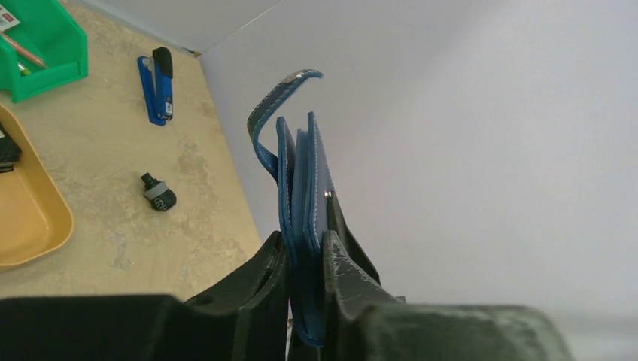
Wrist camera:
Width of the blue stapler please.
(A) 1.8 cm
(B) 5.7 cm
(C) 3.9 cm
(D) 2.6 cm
B
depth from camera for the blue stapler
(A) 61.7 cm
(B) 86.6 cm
A
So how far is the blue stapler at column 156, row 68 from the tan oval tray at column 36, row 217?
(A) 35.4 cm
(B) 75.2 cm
A
